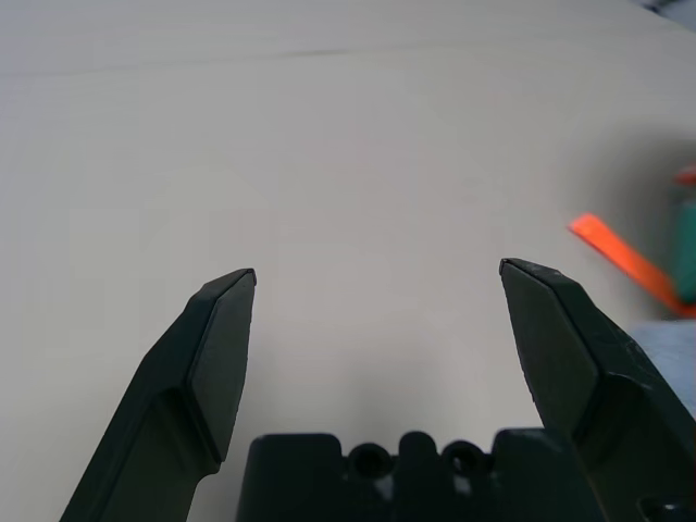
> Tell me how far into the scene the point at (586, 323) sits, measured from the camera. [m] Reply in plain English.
It's about 0.088m away.
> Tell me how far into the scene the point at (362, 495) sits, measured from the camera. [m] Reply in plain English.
It's about 0.060m away.
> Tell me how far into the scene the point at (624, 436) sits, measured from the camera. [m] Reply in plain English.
It's about 0.076m away.
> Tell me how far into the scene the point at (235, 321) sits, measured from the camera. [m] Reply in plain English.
It's about 0.107m away.
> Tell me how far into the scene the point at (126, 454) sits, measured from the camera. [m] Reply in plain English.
It's about 0.067m away.
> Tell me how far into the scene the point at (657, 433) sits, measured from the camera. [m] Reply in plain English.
It's about 0.069m away.
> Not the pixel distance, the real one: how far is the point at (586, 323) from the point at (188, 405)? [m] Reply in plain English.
I'd say 0.080m.
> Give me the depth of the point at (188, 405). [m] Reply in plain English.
Close to 0.078m.
